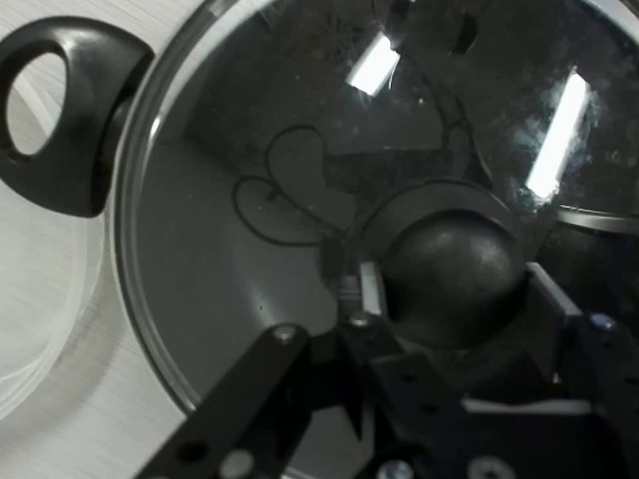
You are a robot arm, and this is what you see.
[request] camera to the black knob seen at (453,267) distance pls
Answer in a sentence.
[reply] Its depth is about 150mm.
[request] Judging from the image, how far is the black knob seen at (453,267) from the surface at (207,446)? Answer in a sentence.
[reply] That's roughly 93mm.
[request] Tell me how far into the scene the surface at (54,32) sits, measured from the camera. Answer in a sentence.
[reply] The camera is 204mm from the surface at (54,32).
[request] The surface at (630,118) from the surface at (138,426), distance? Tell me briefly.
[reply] ~344mm
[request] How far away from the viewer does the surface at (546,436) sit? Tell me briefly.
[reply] Looks like 87mm.
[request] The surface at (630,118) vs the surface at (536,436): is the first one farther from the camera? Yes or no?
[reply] Yes.
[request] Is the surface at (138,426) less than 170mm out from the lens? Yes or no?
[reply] No.
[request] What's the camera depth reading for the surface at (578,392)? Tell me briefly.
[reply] Somewhere near 113mm.
